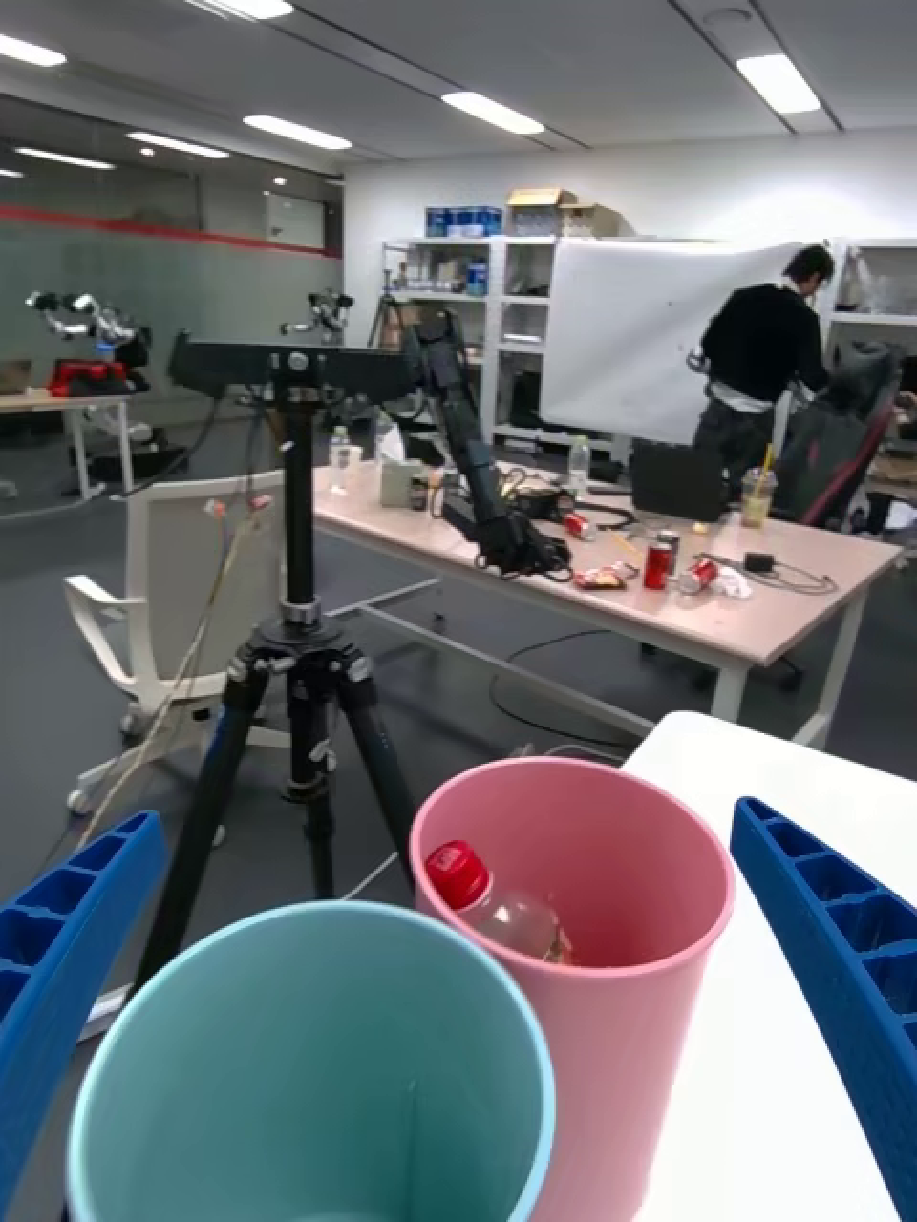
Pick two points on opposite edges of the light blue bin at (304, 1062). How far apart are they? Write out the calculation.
True size ≈ 16.4 cm
Edge pixels: (92, 1062), (549, 1062)
Size in the image = 549 - 92 = 457 px
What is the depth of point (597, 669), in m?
3.021
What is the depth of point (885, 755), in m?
2.538
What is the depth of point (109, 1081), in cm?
26.4
